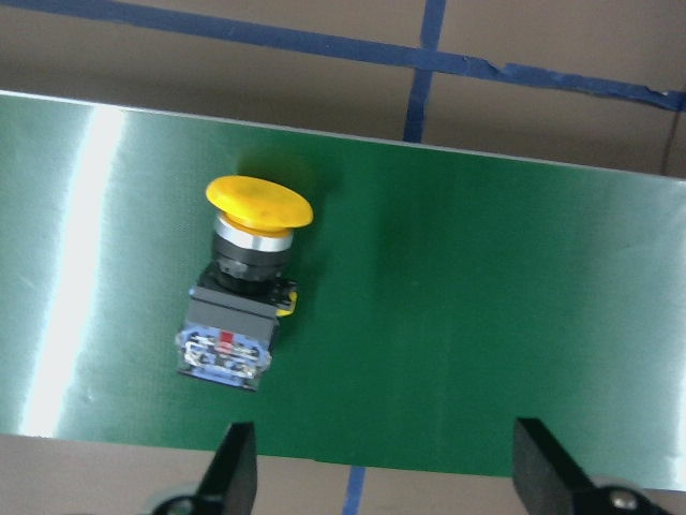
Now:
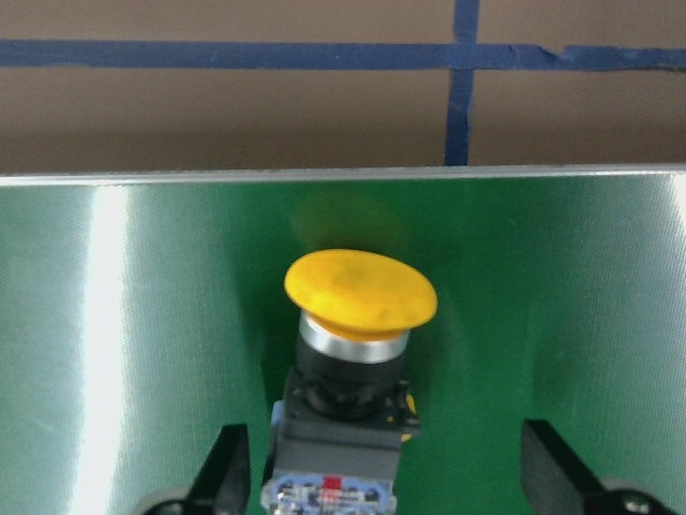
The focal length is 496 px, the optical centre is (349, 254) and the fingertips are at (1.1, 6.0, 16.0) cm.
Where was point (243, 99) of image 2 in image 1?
[247, 67]
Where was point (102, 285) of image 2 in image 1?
[86, 181]
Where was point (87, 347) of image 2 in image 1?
[65, 225]
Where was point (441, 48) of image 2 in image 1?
[409, 51]
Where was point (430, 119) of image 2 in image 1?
[394, 105]
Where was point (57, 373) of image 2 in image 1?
[41, 243]
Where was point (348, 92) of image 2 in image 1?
[332, 75]
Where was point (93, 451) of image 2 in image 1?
[62, 305]
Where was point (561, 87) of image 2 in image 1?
[499, 95]
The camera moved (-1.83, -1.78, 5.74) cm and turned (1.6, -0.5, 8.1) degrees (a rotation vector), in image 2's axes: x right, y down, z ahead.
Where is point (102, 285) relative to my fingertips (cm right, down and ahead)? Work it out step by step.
In image 1: (86, 181)
Lens distortion: small
Corrected for the turn = (86, 181) rotated by (-1.6, 0.5, -8.1) degrees = (86, 232)
Disparity in y = 232 - 285 = -53 px
Pixels from centre = 232 - 254 = -22 px
Depth = (focal length * move down - pixels from centre * move ahead) / disparity = (496 * (-1.78) - (-22) * 5.74) / (-53) = (-882.88 - (-126.28)) / (-53) = -756.6 / (-53) = 14.3 cm
Right of the camera = (x - centre x) * depth / focal length = (102 - 349) * 14.3 / 496 = -7.1 cm
Down from the camera = (y - centre y) * depth / focal length = (285 - 254) * 14.3 / 496 = 0.9 cm
From the fingertips = (right, down, depth) - fingertips = (-7.1, 0.9, 14.3) - (1.1, 6.0, 16.0) = (-8.2, -5.1, -1.7) cm
Between the fingers? no
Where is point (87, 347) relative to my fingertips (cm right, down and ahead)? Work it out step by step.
In image 1: (65, 225)
Lens distortion: small
Corrected for the turn = (65, 225) rotated by (-1.6, 0.5, -8.1) degrees = (70, 279)
Disparity in y = 279 - 347 = -68 px
Pixels from centre = 279 - 254 = 25 px
Depth = (focal length * move down - pixels from centre * move ahead) / disparity = (496 * (-1.78) - 25 * 5.74) / (-68) = (-882.88 - 143.5) / (-68) = -1026.38 / (-68) = 15.1 cm
Right of the camera = (x - centre x) * depth / focal length = (87 - 349) * 15.1 / 496 = -8.0 cm
Down from the camera = (y - centre y) * depth / focal length = (347 - 254) * 15.1 / 496 = 2.8 cm
From the fingertips = (right, down, depth) - fingertips = (-8.0, 2.8, 15.1) - (1.1, 6.0, 16.0) = (-9.1, -3.2, -0.9) cm
Between the fingers? no
